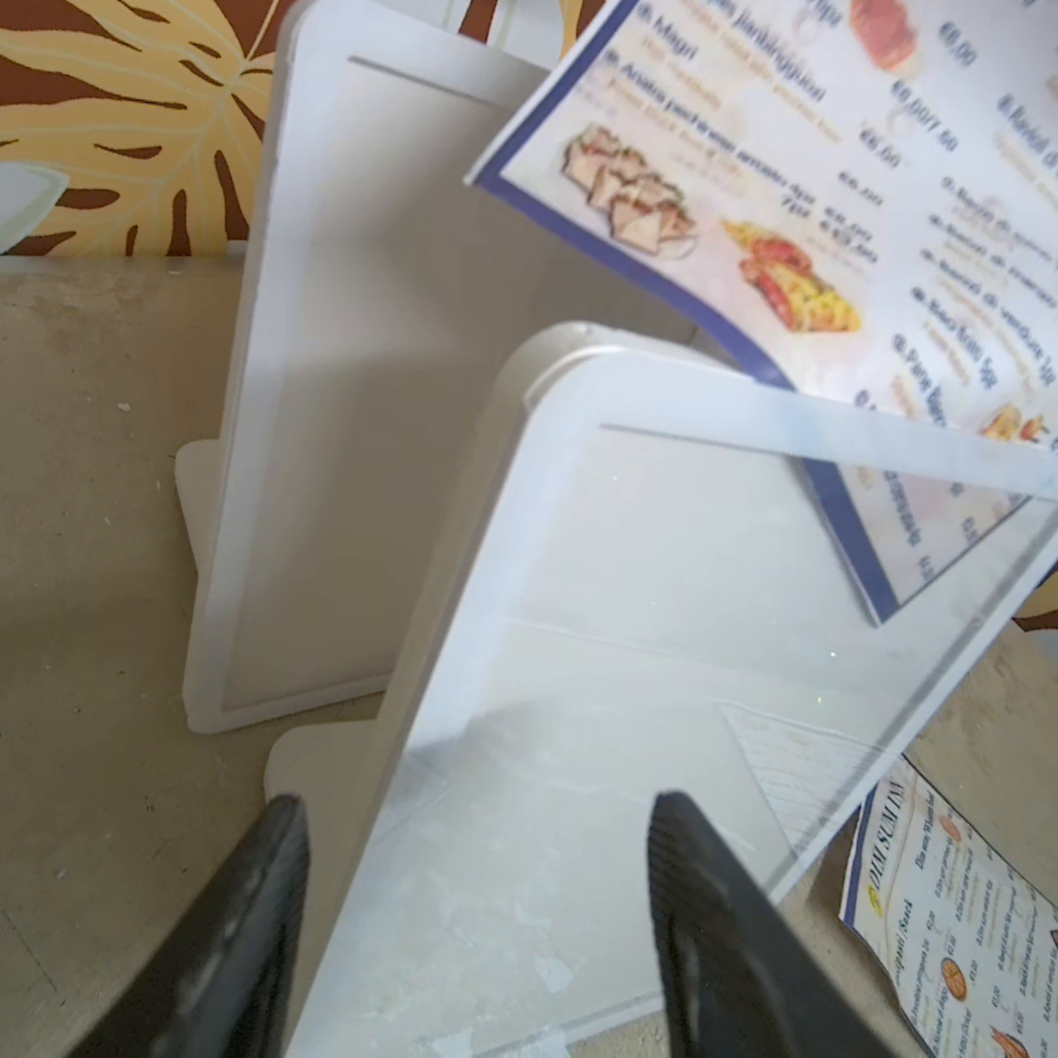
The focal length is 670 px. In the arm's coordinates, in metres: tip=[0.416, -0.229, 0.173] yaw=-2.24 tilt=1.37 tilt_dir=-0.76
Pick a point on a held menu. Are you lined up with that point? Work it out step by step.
Held menu: pixel (913, 170)
Where the gripper would land if it went straight down: (341, 989)
Offset right in the picture ≈ 0.057 m
Offset up in the picture ≈ 0.097 m
Picture right, in the arm's axes = (cos(yaw), sin(yaw)) = (cos(-2.24), sin(-2.24)) = (-0.620, -0.784)
Picture up, in the arm's axes = (-sin(yaw), cos(yaw)) = (0.784, -0.620)
Move = offset right * picture right + offset up * picture up = 0.057 * (-0.620, -0.784) + 0.097 * (0.784, -0.620) = (0.041, -0.105) m
Target = tip + move = (0.416, -0.229) + (0.041, -0.105) = (0.457, -0.334) m
Length of the move = sqrt(0.041^2 + (-0.105)^2) = 0.113 m
Lined up (within 0.02 m)? 0.113 >= 0.02, so no
